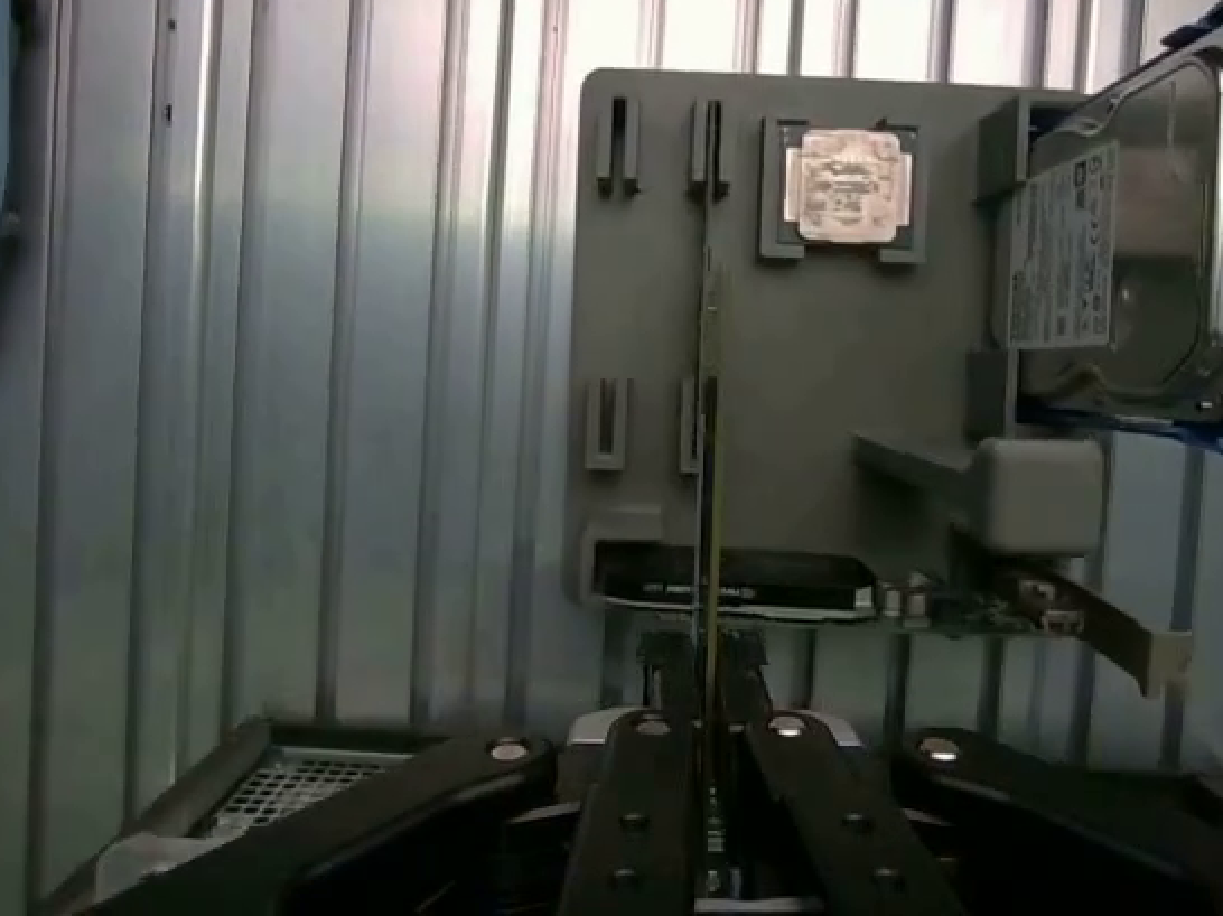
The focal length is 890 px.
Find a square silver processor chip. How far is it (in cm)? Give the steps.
Location: (845, 178)
Endpoints: (787, 187), (908, 187)
Apparent size = 908 − 787 = 121 px
True size ≈ 4.7 cm
Distance from the camera = focal length × true size / apparent size = 890 × 4.7 / 121 = 34.6 cm
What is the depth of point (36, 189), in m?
0.35
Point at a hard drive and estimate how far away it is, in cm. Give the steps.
Location: (1154, 198)
Endpoints: (1148, 419), (1166, 55)
Apparent size = √((1166 − 1148)² + (419 − 55)²) = 364 px
True size ≈ 9.9 cm
Distance from the camera = focal length × true size / apparent size = 890 × 9.9 / 364 = 24.2 cm
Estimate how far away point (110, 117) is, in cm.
35.5
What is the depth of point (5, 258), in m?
0.35
